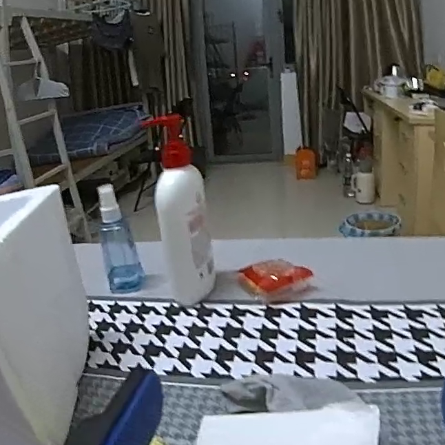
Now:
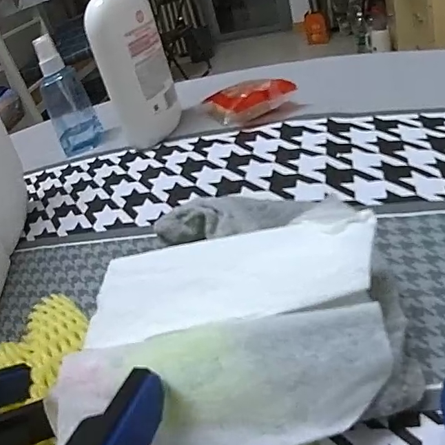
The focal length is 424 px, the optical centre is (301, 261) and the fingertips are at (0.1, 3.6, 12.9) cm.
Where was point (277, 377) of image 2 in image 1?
out of view
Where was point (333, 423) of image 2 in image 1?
out of view
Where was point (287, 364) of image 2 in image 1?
out of view
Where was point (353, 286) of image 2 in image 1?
out of view
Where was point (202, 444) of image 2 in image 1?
out of view
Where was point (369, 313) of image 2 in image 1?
out of view
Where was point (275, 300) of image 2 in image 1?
out of view
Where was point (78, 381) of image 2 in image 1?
out of view
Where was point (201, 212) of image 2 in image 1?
[263, 385]
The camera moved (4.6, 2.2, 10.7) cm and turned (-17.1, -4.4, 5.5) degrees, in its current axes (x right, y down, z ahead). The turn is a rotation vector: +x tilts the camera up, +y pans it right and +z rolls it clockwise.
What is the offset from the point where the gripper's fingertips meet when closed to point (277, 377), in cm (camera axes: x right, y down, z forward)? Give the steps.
Same point in image 1: out of view, so can't triangulate
Depth ~ 12.0 cm
Right of the camera = (x - centre x) * depth / focal length = (277 - 301) * 12.0 / 424 = -0.7 cm
Down from the camera = (y - centre y) * depth / focal length = (377 - 261) * 12.0 / 424 = 3.3 cm
From the fingertips = (right, down, depth) - fingertips = (-0.7, 3.3, 12.0) - (0.1, 3.6, 12.9) = (-0.8, -0.3, -0.9) cm
Between the fingers? yes
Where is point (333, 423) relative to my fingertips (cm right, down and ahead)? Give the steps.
Same point in image 1: out of view, so can't triangulate
Depth ~ 12.0 cm
Right of the camera ~ 0.9 cm
Down from the camera ~ 4.9 cm
From the fingertips = (right, down, depth) - fingertips = (0.9, 4.9, 12.0) - (0.1, 3.6, 12.9) = (0.8, 1.3, -0.9) cm
Between the fingers? yes
